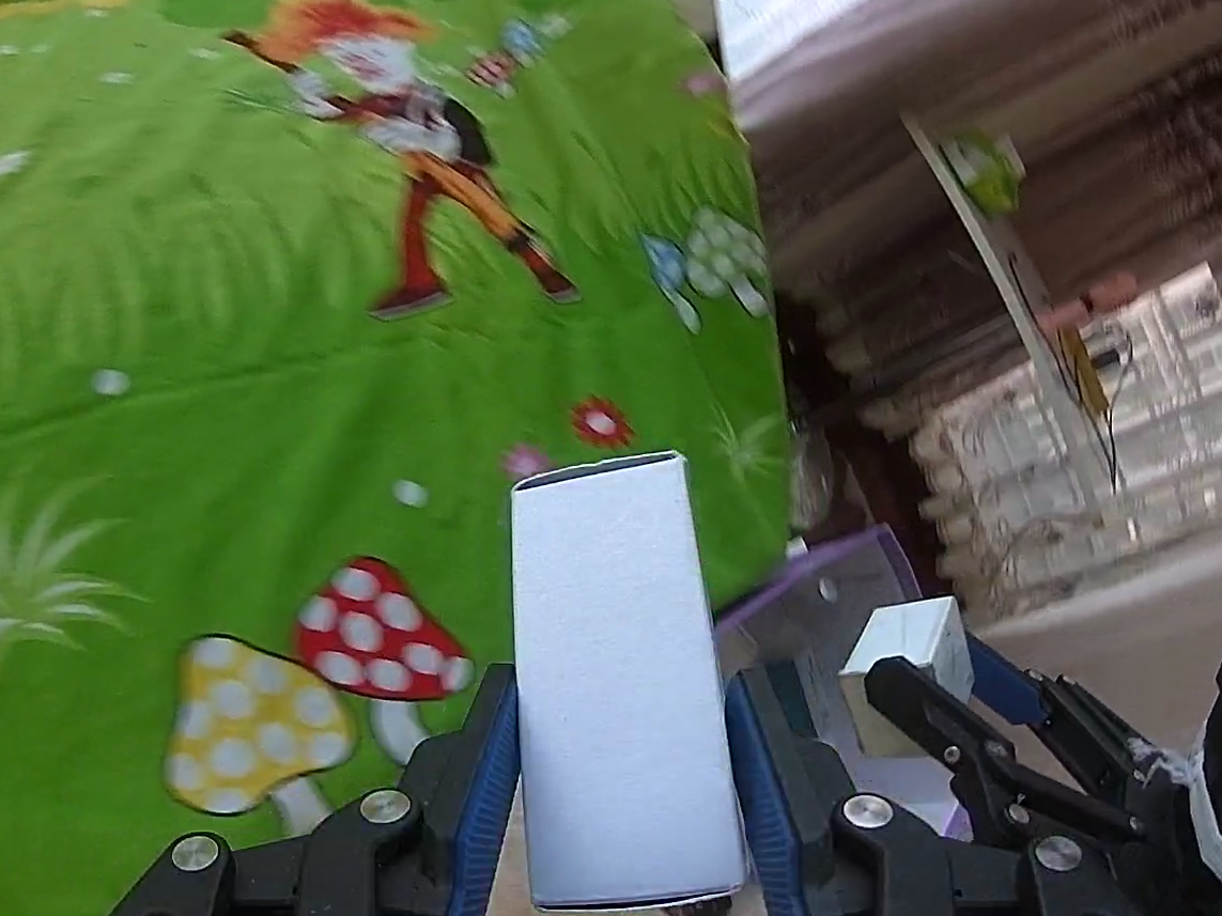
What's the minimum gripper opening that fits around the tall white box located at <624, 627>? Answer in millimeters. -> 34 millimeters
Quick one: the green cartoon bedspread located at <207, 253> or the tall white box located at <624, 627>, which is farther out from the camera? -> the green cartoon bedspread
